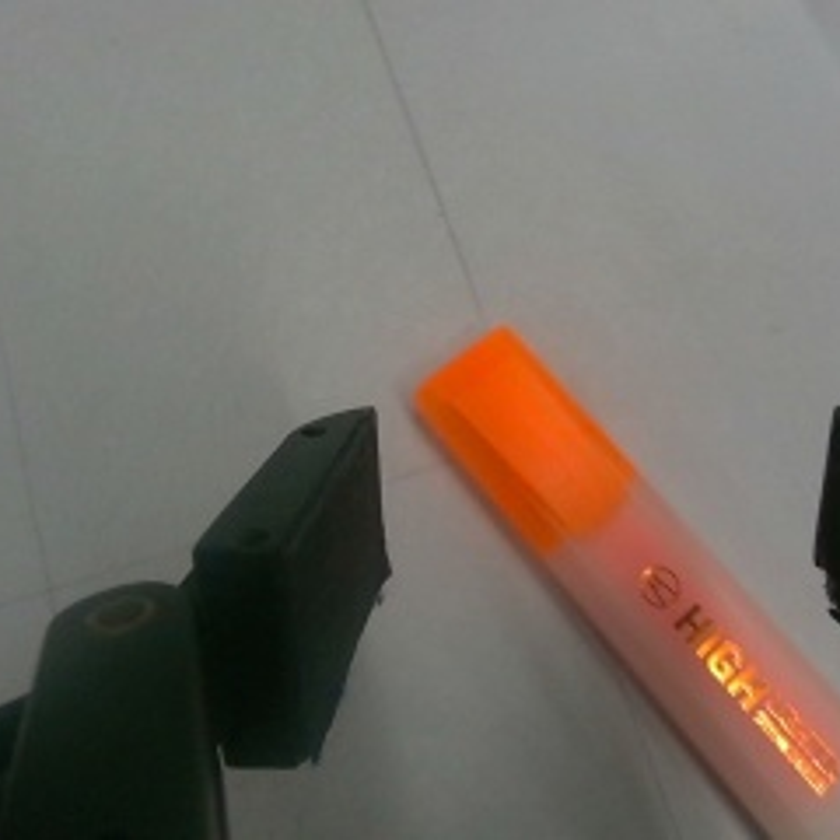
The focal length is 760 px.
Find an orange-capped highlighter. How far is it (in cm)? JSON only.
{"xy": [764, 722], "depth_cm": 13.0}
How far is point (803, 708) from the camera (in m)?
0.13
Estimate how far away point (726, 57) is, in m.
0.19
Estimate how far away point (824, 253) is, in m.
0.17
